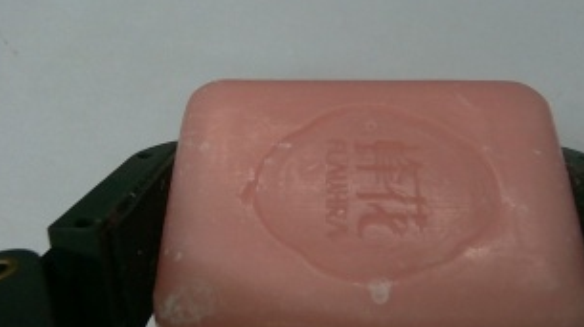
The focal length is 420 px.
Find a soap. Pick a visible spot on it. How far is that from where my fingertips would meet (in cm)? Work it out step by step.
Where the fingertips would meet: at (355, 173), depth ≈ 11.2 cm
Soap: at (372, 226), depth ≈ 7.2 cm
Forward = object depth − fingertip depth = 7.2 − 11.2 = -4.0 cm
Right of the fingertips ≈ 0.0 cm
Down from the fingertips ≈ 0.7 cm
Straight-line distance = √(forward² + right² + down²) = √((-4.0)² + 0.0² + 0.7²) = 4.1 cm
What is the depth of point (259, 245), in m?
0.07
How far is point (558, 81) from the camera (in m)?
0.20
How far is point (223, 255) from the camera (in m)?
0.07
